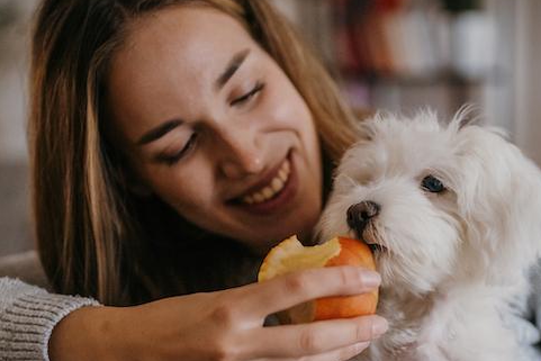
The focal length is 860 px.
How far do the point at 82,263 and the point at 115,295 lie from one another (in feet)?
0.22

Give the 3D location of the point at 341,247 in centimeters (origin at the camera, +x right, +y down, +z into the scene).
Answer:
(8, 8, 98)

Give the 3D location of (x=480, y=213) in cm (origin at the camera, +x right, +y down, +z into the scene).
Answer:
(26, 4, 106)

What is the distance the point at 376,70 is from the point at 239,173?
289 cm

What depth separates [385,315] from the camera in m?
1.10

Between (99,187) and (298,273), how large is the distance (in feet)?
1.75

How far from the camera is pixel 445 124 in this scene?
1227 millimetres

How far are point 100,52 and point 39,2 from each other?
23 cm

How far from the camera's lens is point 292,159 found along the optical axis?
4.27ft

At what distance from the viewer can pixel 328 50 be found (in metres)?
4.19

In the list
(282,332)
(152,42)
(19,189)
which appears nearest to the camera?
(282,332)

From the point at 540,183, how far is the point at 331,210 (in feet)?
0.87

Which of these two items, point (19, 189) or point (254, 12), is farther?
point (19, 189)

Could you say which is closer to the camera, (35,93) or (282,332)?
(282,332)

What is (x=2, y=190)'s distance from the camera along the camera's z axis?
4.40m

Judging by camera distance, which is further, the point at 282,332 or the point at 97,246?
the point at 97,246

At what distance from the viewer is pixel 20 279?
1289 mm

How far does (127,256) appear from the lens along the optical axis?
1.36m

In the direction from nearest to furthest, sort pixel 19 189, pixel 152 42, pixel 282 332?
pixel 282 332
pixel 152 42
pixel 19 189

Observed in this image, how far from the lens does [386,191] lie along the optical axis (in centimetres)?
105

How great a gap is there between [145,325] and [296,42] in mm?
678

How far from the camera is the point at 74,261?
128 cm

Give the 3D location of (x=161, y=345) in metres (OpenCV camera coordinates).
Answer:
(-0.11, 0.17, 0.87)
